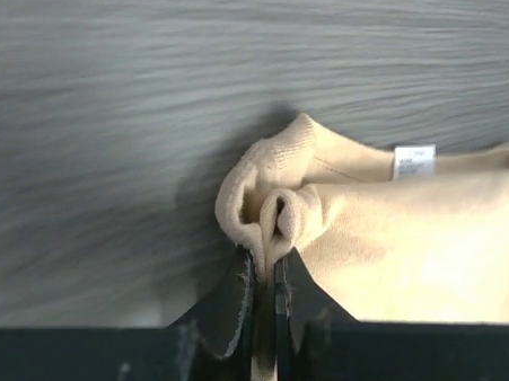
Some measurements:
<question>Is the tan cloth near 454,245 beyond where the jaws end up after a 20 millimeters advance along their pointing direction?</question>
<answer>yes</answer>
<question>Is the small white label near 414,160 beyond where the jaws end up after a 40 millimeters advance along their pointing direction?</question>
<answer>yes</answer>
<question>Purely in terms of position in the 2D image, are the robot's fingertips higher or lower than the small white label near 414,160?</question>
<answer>lower</answer>
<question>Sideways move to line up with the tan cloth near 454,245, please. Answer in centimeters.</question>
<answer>right: 8.7 centimeters</answer>
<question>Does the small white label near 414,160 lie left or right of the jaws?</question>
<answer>right</answer>
